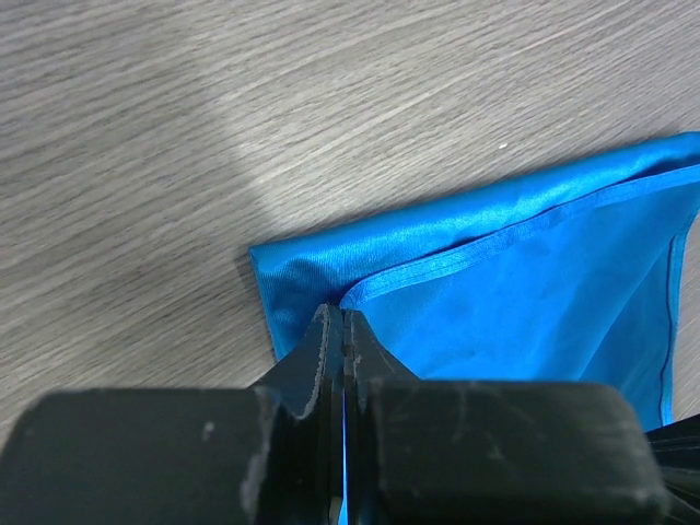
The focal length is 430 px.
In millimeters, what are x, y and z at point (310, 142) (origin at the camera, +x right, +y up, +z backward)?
(-14, 41, -145)

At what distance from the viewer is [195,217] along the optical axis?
0.440 ft

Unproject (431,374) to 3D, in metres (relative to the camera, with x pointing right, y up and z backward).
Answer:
(0.036, -0.049, -0.190)

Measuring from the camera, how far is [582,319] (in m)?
0.223

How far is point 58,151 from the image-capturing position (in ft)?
0.379

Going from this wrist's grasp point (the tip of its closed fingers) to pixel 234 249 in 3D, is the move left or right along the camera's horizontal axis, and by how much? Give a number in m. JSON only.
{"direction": "left", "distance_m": 0.035}

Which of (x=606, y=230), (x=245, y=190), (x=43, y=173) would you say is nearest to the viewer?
(x=43, y=173)

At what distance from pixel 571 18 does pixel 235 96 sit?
0.491ft

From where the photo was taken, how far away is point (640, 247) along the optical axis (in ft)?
0.731

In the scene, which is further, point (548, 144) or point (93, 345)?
point (548, 144)

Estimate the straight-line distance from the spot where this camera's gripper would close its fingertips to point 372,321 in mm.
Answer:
21

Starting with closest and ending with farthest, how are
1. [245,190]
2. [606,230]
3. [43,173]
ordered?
[43,173] < [245,190] < [606,230]

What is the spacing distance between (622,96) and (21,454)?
0.253 metres

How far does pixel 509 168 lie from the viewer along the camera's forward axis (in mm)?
185

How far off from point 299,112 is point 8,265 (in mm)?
95

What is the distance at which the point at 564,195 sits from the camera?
0.191 metres

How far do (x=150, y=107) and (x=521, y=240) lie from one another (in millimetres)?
150

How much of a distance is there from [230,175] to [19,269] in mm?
64

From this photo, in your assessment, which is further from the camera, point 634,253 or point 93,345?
point 634,253

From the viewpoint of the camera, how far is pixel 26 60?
0.109 meters

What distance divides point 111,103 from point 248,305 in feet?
0.240

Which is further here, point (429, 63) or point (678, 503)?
point (678, 503)

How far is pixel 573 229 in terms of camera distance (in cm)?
20.4

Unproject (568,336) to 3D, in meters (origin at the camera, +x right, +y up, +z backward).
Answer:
(0.114, -0.037, -0.223)

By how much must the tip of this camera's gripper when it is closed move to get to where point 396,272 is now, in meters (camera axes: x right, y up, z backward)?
(0.020, 0.015, -0.011)

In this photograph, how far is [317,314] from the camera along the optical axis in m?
0.141

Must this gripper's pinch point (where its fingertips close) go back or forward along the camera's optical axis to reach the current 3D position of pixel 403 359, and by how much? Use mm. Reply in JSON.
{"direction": "forward", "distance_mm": 30}
